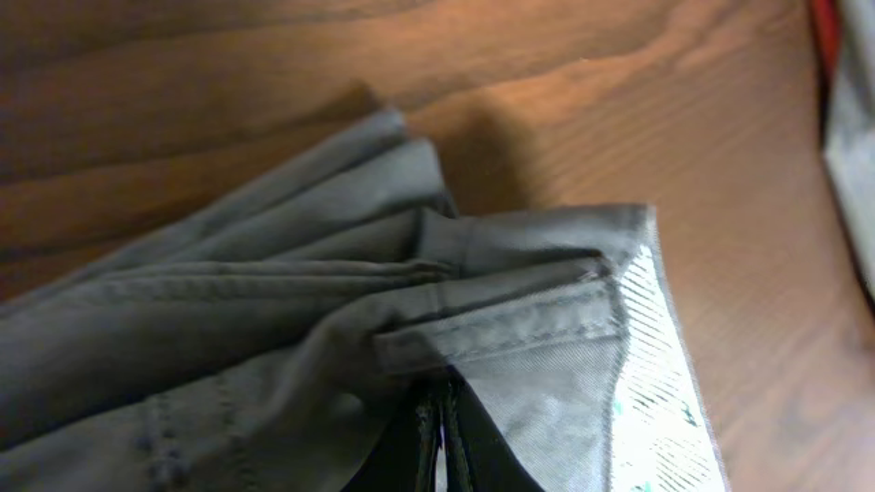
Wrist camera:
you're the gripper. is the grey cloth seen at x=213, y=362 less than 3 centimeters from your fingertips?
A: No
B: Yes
A
